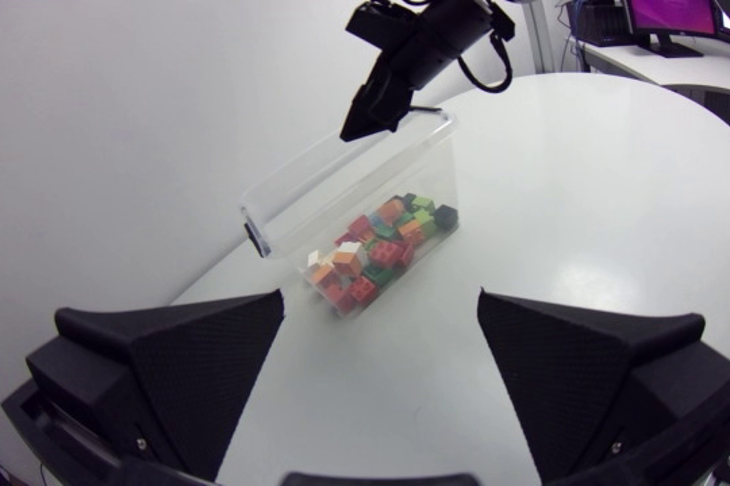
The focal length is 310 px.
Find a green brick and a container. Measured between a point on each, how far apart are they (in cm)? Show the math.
Green brick: pixel (379, 274), depth ≈ 40.2 cm
Container: pixel (352, 211), depth ≈ 32.8 cm
Gap across the image ≈ 8.7 cm
Depth gap = 40.2 - 32.8 = 7.4 cm
Total distance = √(gap across the image² + depth gap²) = √(8.7² + 7.4²) = 11.4 cm
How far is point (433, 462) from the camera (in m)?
0.229
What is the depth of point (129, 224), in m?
0.508
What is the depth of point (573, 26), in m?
0.970
